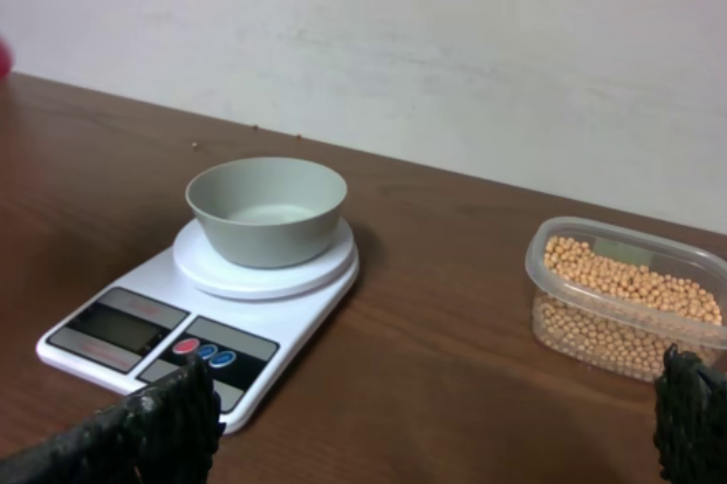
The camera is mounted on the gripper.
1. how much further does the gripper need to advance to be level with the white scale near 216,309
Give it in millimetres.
About 191 millimetres along the axis.
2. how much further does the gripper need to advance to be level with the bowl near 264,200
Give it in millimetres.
About 300 millimetres along the axis.
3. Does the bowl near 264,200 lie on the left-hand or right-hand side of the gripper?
Going by the photo, left.
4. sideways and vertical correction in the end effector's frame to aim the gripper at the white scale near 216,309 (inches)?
You'd move 5.9 inches to the left and 3.9 inches down.
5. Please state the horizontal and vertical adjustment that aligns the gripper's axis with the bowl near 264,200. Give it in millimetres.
Aligning the claw with the bowl near 264,200 in the gripper's own frame takes 148 millimetres to the left and 56 millimetres down.
